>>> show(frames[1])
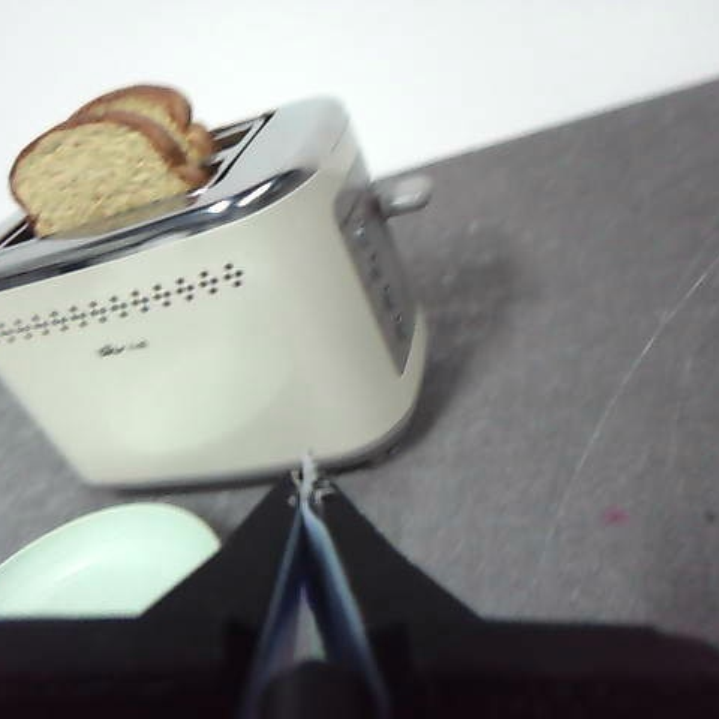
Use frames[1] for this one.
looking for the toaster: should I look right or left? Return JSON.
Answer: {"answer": "left"}
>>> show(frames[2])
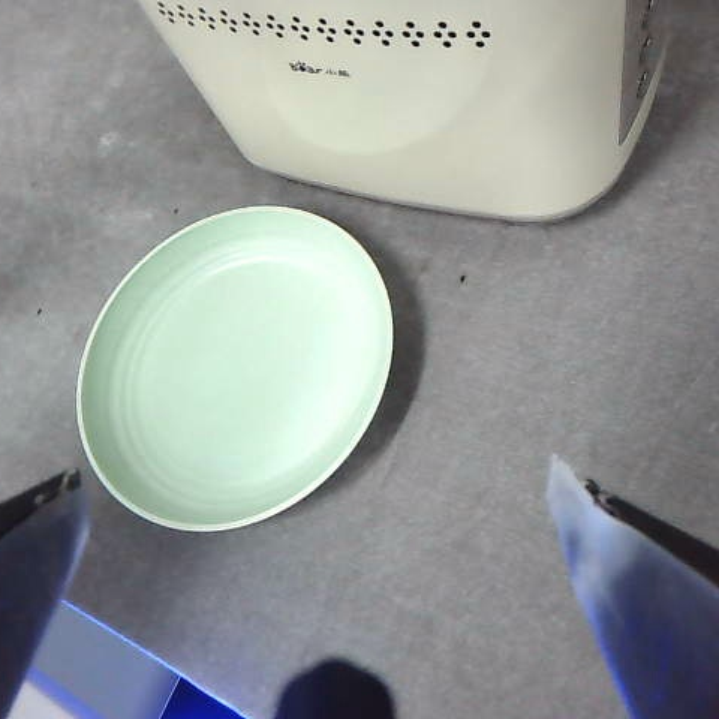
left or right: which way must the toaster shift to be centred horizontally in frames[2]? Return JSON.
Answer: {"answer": "left"}
